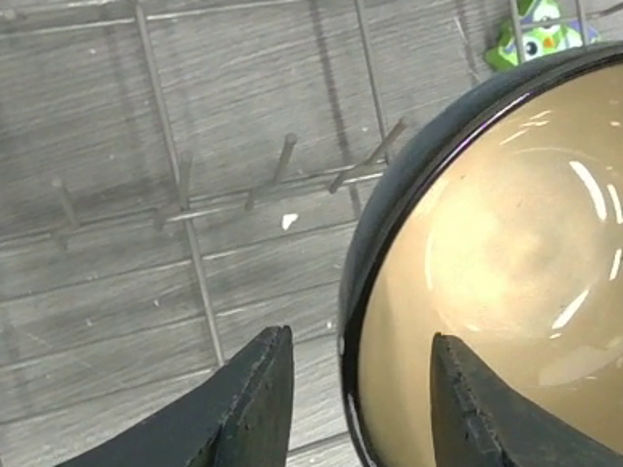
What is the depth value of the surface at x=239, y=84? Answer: 37.9 cm
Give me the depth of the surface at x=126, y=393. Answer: 36.8 cm
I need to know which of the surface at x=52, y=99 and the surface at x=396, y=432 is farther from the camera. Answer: The surface at x=52, y=99
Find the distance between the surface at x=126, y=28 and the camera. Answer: 36.6 cm
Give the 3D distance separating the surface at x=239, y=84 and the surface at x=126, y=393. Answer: 17.3 cm
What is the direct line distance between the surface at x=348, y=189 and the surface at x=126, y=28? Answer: 14.3 cm
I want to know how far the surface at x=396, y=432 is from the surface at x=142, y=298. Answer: 24.4 cm
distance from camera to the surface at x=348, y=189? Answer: 39.6 cm
